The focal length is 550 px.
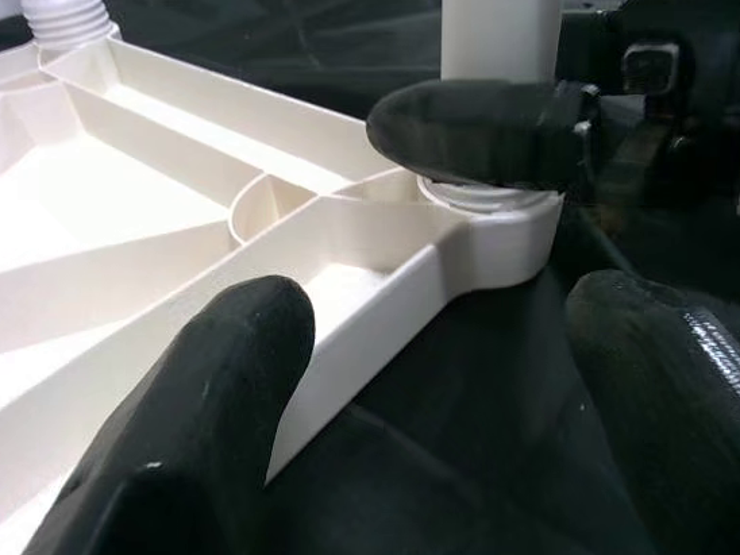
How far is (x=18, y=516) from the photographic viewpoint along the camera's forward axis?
137mm

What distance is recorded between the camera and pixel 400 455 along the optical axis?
145mm

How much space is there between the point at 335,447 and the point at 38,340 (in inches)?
4.34

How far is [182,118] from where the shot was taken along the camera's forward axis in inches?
12.44

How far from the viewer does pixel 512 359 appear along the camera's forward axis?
0.166 metres

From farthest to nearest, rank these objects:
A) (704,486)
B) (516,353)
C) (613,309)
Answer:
1. (516,353)
2. (613,309)
3. (704,486)

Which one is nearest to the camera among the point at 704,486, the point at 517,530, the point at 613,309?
the point at 704,486

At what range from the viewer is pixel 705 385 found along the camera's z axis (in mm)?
61

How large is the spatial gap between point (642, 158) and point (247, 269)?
0.376ft

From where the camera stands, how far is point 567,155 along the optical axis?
12.1 cm

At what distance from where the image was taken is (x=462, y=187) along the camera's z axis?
0.533ft

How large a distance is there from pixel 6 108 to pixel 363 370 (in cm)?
25.0

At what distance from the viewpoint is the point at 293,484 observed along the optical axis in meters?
0.143

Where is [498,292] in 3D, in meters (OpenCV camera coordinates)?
(0.044, 0.005, 0.188)

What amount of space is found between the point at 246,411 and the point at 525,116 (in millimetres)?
90

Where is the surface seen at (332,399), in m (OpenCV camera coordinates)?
(-0.010, 0.032, 0.147)

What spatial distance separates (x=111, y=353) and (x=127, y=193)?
0.137 meters

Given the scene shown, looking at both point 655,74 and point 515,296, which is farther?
point 515,296

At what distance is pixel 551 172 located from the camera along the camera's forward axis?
125mm

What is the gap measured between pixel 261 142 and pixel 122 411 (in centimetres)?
23.1

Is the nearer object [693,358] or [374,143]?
[693,358]

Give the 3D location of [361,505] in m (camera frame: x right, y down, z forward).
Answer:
(-0.002, 0.056, 0.136)

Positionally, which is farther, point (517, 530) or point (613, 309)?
point (517, 530)
